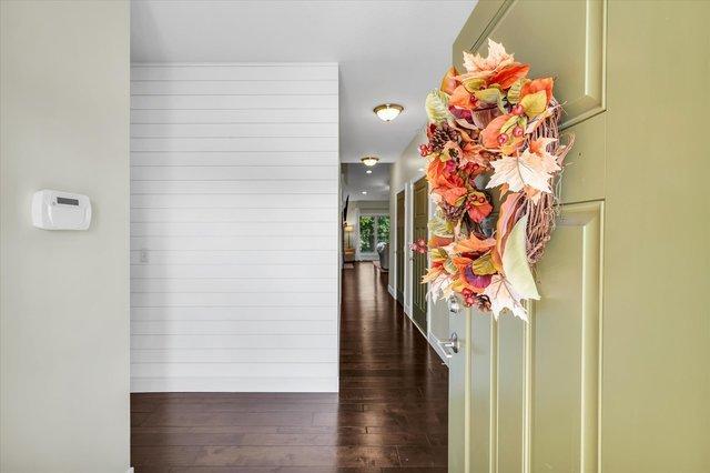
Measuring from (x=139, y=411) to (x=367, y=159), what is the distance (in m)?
4.65

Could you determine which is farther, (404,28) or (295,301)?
(295,301)

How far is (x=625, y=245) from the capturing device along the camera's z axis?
553 millimetres

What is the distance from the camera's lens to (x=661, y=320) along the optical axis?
1.60ft

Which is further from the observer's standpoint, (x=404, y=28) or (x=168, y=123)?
(x=168, y=123)

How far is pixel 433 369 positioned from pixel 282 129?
8.38 ft

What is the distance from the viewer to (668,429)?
0.48 m

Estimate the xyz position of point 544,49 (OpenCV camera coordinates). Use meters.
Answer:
(0.42, -0.41, 0.77)

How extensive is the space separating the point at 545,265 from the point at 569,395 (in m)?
0.26

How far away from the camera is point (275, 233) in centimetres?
284

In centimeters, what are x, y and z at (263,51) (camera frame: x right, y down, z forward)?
(-68, -137, 258)

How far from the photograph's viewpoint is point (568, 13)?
68 cm

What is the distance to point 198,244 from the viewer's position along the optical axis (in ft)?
9.26

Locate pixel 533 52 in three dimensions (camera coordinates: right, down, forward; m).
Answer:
(0.42, -0.43, 0.81)

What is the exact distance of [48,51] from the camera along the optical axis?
44.6 inches

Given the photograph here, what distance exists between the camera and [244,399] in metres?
2.70

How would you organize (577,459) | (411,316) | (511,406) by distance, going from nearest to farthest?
(577,459) < (511,406) < (411,316)

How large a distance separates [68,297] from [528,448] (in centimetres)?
149

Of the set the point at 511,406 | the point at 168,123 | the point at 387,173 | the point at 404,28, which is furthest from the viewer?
the point at 387,173

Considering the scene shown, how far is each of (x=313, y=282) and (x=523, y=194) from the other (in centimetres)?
230

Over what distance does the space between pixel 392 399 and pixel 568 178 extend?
243 centimetres

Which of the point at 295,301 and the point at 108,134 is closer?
the point at 108,134

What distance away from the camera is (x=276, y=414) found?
2.47 meters
